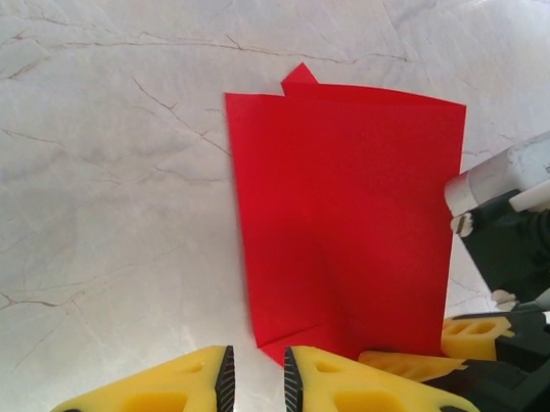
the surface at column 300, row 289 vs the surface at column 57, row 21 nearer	The surface at column 57, row 21.
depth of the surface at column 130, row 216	13.4cm.
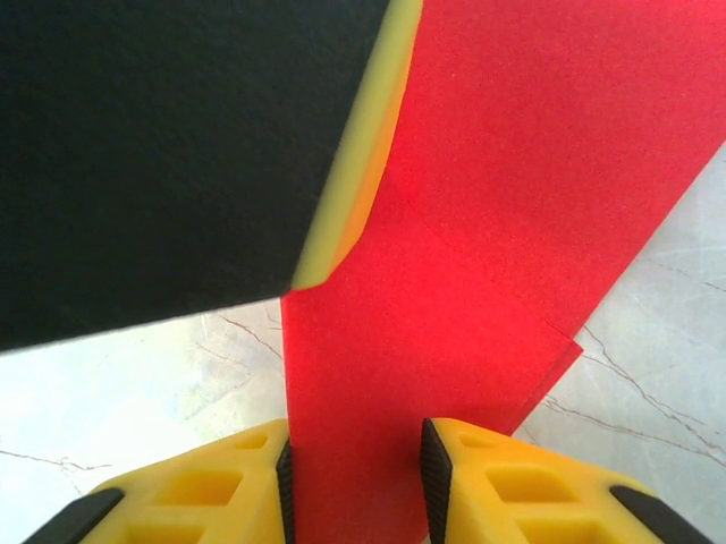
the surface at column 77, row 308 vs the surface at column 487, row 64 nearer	The surface at column 77, row 308.
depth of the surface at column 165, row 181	3.2cm.
